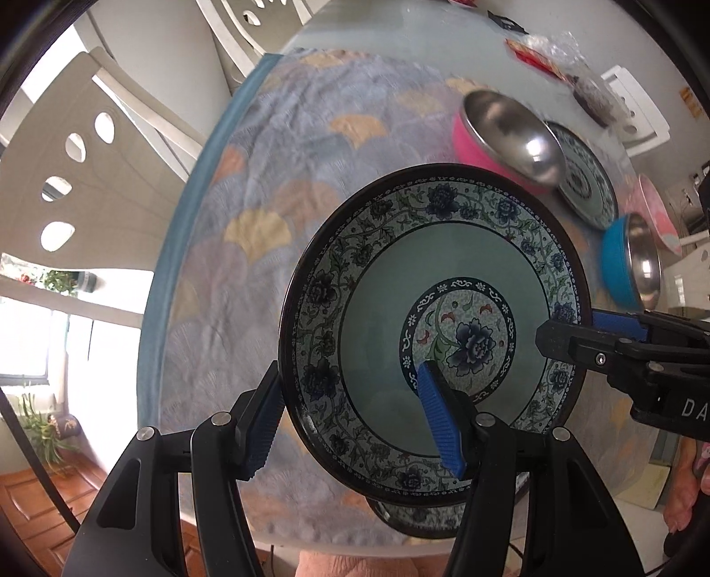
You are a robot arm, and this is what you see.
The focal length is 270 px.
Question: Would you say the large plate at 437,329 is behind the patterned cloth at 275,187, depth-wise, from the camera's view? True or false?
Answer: False

